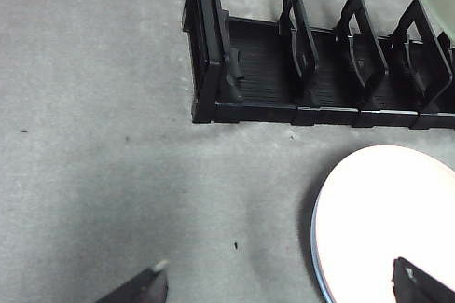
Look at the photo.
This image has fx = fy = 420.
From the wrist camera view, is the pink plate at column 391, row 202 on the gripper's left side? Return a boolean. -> False
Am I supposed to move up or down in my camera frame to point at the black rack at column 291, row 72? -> Up
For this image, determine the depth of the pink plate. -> ~0.40 m
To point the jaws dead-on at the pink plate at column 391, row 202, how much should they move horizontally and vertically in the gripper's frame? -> 0.10 m right, 0.10 m down
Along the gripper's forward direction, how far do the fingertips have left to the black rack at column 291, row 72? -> ~0.32 m
